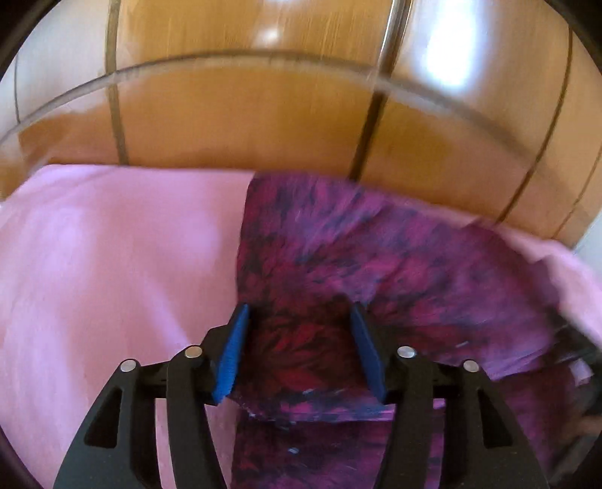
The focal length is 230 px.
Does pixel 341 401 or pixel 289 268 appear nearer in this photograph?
pixel 341 401

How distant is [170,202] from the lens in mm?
233

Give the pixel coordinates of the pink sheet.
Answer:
(94,263)

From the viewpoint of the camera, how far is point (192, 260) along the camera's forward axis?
18.5 cm

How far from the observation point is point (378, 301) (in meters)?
0.123

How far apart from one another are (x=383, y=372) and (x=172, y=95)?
362 millimetres

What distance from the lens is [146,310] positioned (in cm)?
14.6

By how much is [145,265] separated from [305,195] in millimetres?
151

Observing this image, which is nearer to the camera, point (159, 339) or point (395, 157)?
point (159, 339)

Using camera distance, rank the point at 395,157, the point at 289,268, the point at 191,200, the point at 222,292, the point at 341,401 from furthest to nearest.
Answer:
1. the point at 395,157
2. the point at 191,200
3. the point at 222,292
4. the point at 289,268
5. the point at 341,401

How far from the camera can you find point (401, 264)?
5.26 inches

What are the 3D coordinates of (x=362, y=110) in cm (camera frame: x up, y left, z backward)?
(19.4, -8.8, -26.8)

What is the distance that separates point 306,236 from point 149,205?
205mm

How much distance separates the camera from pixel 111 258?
16.7cm

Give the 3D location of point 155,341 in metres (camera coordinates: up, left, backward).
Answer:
(-0.064, 0.102, -0.132)

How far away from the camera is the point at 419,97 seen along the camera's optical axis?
244 mm

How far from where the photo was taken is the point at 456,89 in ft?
0.718

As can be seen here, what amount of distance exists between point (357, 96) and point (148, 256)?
31.3cm
